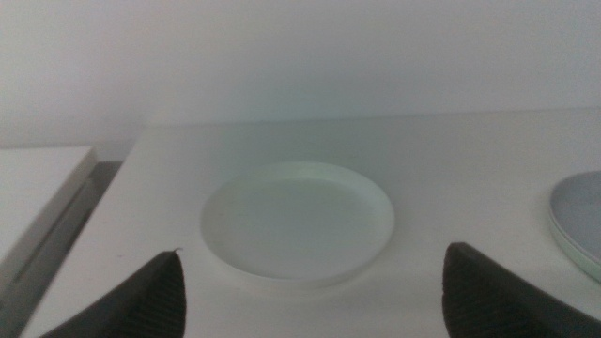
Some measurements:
If the photo were rotated a quarter turn clockwise, would the grey bowl at column 580, row 213 end up nearer the bottom or top?
[A] bottom [B] top
A
If the grey bowl at column 580, row 213 were pushed directly away from the centre of the photo, which way would it move in the image, right or left?
[A] right [B] left
A
